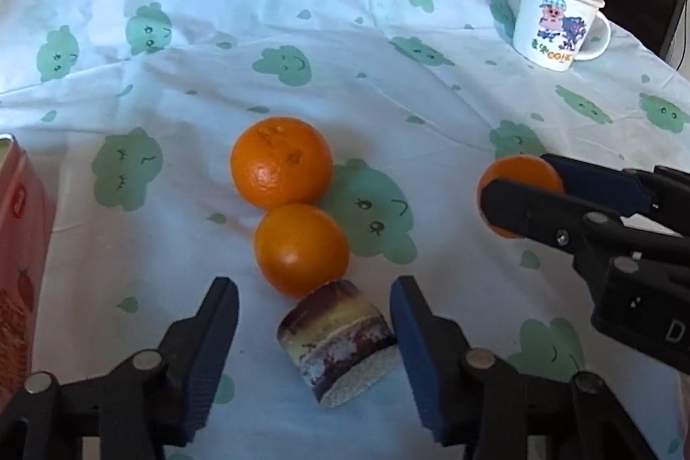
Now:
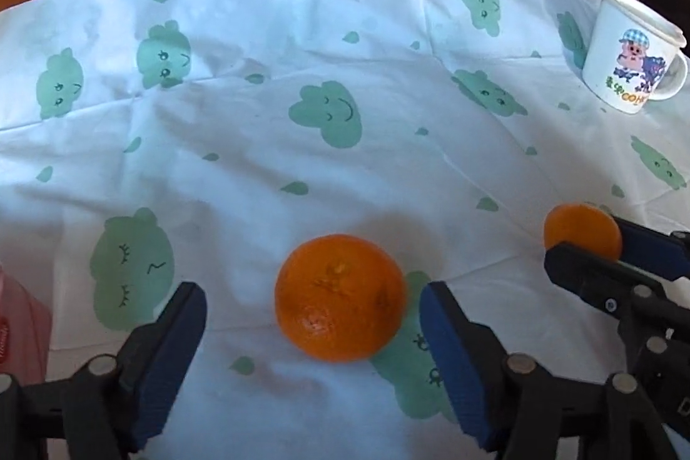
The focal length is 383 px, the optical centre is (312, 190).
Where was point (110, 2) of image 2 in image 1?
out of view
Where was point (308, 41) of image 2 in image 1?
[268, 18]
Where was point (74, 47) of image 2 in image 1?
[70, 25]
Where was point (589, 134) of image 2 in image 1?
[513, 81]
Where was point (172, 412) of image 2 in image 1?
[158, 256]
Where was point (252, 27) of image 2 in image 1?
[222, 7]
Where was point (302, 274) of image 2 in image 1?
[262, 132]
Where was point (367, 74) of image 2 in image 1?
[317, 40]
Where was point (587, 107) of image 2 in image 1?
[513, 63]
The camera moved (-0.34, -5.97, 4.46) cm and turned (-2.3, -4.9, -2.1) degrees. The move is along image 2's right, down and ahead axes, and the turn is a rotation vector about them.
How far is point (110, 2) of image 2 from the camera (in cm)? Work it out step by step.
Same point in image 1: out of view, so can't triangulate
Depth by eye ≈ 25.7 cm
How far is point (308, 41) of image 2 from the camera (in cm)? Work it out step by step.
Same point in image 1: (268, 18)
Lens distortion: too large to triangulate
Depth by eye ≈ 28.6 cm
